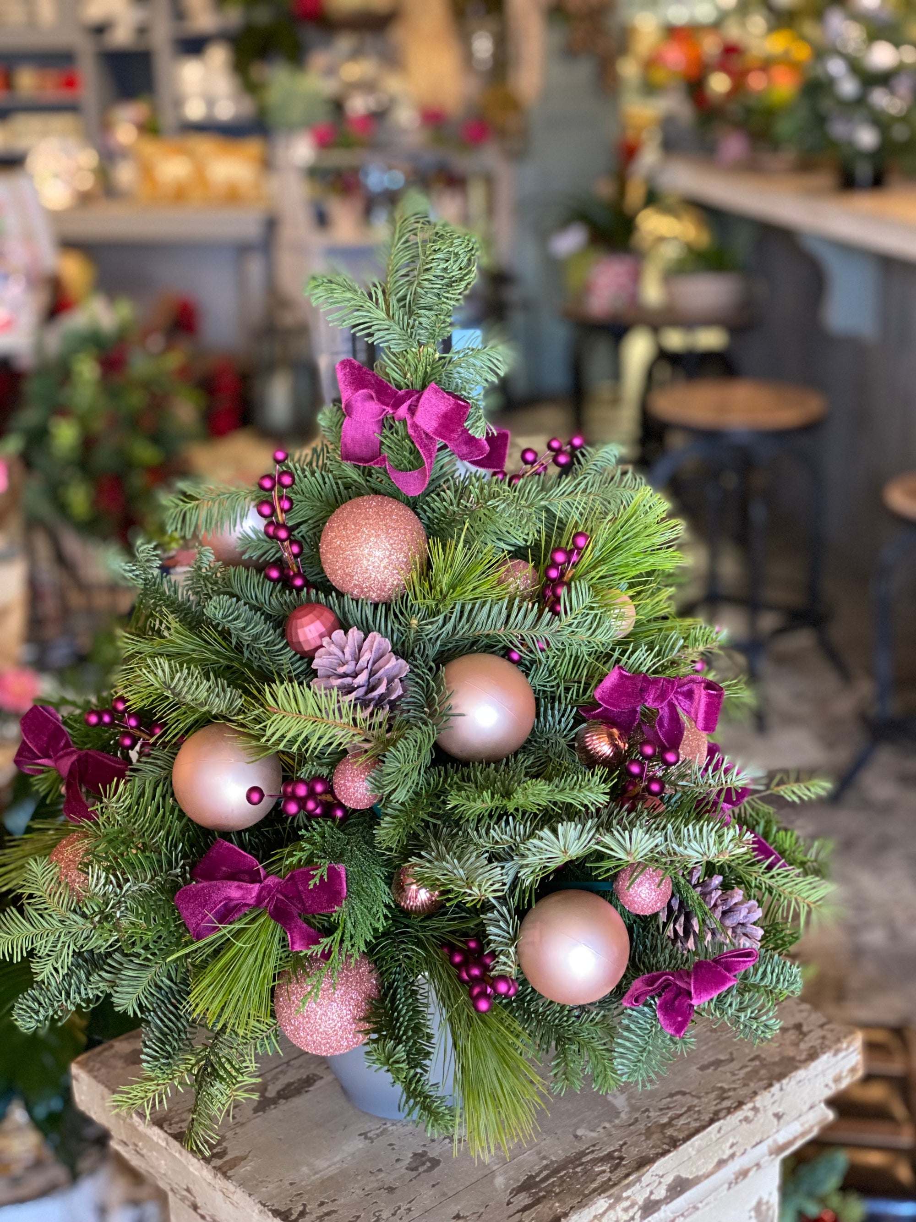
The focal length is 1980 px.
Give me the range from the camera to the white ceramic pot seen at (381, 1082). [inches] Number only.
44.3

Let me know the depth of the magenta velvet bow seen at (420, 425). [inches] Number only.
42.2

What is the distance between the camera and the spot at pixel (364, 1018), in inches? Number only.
41.7

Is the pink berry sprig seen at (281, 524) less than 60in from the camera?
yes

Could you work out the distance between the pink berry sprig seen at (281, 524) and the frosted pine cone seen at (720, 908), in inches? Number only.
12.8

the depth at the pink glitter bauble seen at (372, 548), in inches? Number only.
42.1

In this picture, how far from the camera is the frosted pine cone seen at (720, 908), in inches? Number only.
42.9

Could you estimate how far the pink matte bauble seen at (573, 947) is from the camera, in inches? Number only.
40.4

